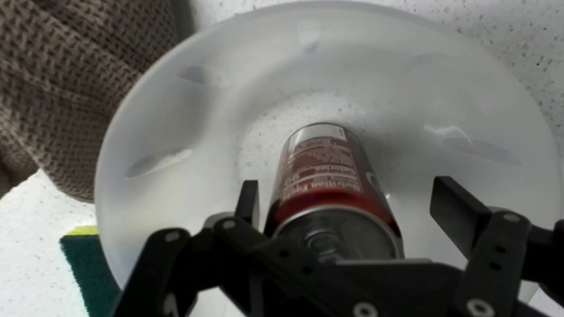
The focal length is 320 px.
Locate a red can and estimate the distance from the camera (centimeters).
(325,176), 13.6 centimeters
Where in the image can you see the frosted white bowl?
(176,127)
